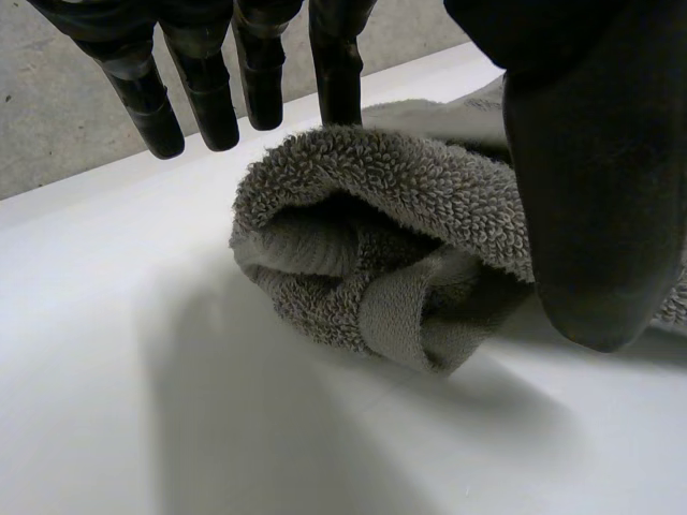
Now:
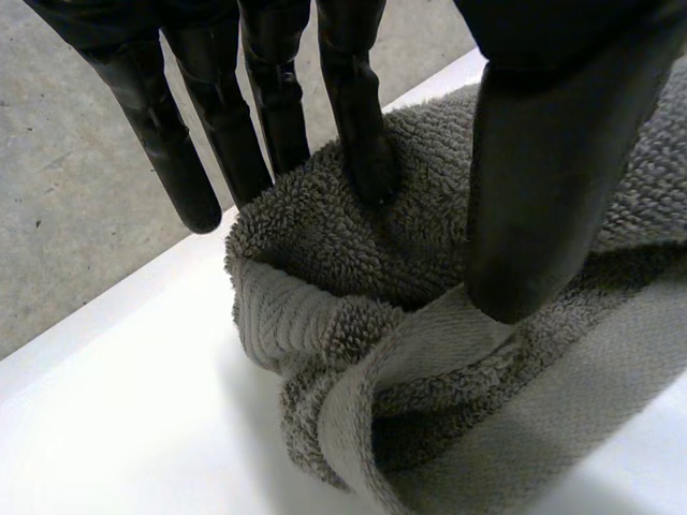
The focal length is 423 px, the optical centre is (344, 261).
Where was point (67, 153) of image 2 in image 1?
[49, 39]
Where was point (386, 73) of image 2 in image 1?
[369, 46]
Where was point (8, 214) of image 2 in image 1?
out of view
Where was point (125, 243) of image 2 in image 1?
[90, 139]
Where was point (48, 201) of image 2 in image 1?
[23, 79]
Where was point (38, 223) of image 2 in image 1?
[7, 98]
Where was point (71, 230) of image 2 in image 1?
[40, 113]
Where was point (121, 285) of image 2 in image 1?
[80, 177]
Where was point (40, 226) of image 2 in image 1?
[9, 102]
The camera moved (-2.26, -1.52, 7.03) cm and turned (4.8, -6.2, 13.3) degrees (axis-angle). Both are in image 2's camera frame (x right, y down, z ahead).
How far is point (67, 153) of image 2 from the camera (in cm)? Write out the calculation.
In image 1: (49, 39)
Lens distortion: small
With the camera's turn undone = (49, 39) rotated by (-4.8, 6.2, -13.3) degrees = (86, 156)
Parallax in x = 86 - 67 = 19 px
Pixels from centre = 86 - 344 = -258 px
Depth = (focal length * move right - pixels from centre * move ahead) / parallax = (423 * (-2.26) - (-258) * 7.03) / 19 = (-955.98 - (-1813.74)) / 19 = 857.76 / 19 = 45.1 cm
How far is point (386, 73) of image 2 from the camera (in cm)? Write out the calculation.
In image 1: (369, 46)
Lens distortion: small
With the camera's turn undone = (369, 46) rotated by (-4.8, 6.2, -13.3) degrees = (368, 82)
Parallax in x = 368 - 386 = -18 px
Pixels from centre = 368 - 344 = 24 px
Depth = (focal length * move right - pixels from centre * move ahead) / parallax = (423 * (-2.26) - 24 * 7.03) / (-18) = (-955.98 - 168.72) / (-18) = -1124.7 / (-18) = 62.5 cm
